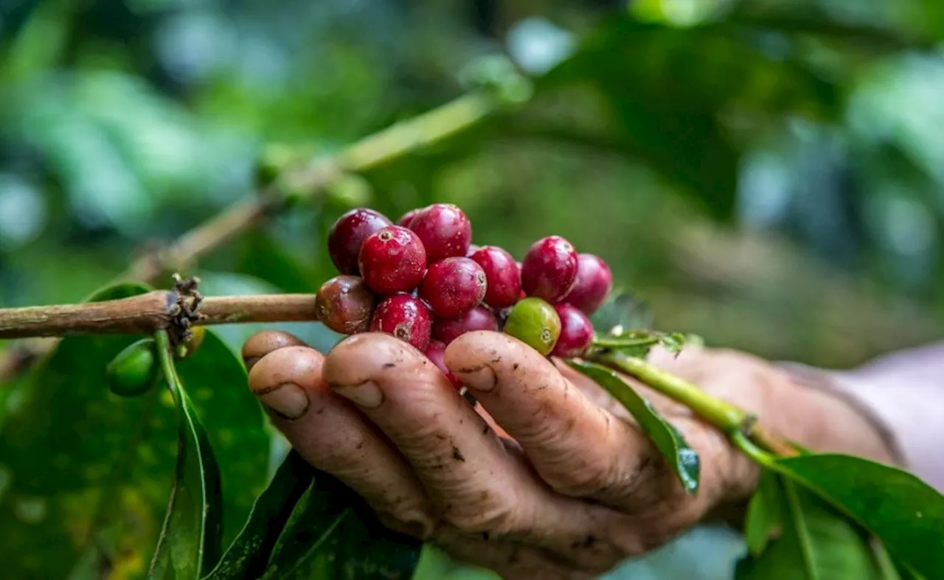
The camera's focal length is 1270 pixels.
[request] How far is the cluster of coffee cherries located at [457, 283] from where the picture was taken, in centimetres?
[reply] 27.5 centimetres
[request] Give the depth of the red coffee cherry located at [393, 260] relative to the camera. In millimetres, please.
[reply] 272 millimetres
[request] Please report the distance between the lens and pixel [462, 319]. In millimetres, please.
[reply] 284 millimetres
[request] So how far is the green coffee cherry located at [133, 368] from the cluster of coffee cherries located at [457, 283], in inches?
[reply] 2.9 inches
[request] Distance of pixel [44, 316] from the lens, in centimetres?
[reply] 27.5 centimetres
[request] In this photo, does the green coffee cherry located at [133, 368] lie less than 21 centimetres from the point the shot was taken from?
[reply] no
